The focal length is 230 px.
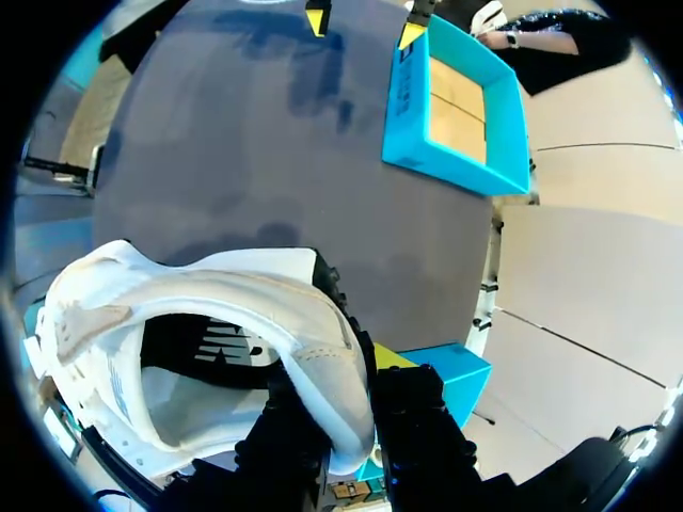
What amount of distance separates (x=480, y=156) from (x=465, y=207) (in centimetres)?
15.3

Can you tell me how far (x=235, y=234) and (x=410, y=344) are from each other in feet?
1.446

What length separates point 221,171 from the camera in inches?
12.35

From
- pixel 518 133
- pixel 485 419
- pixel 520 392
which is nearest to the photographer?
pixel 518 133

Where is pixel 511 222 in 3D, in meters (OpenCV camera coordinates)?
(1.133, -0.292, 1.346)

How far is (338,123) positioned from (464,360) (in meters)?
0.581

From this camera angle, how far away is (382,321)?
461mm

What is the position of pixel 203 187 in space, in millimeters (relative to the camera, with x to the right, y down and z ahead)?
(-266, -130, 308)

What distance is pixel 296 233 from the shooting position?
0.376 m

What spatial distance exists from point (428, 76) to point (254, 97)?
0.308 m

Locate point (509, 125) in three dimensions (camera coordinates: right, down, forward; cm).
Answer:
(37.6, -33.8, 38.1)

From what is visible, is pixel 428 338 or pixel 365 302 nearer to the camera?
pixel 365 302

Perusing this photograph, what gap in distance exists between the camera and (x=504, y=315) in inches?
57.40

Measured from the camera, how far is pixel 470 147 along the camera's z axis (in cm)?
45.3

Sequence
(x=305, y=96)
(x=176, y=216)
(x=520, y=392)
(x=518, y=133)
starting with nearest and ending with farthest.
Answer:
(x=176, y=216)
(x=305, y=96)
(x=518, y=133)
(x=520, y=392)

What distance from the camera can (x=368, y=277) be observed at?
0.434m

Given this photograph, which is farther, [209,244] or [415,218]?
[415,218]

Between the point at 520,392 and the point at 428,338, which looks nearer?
the point at 428,338

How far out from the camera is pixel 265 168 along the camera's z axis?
33.8 centimetres

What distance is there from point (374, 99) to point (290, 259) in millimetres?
419

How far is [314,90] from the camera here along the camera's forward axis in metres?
0.333

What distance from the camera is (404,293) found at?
467 mm

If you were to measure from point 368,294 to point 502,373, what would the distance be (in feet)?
5.737
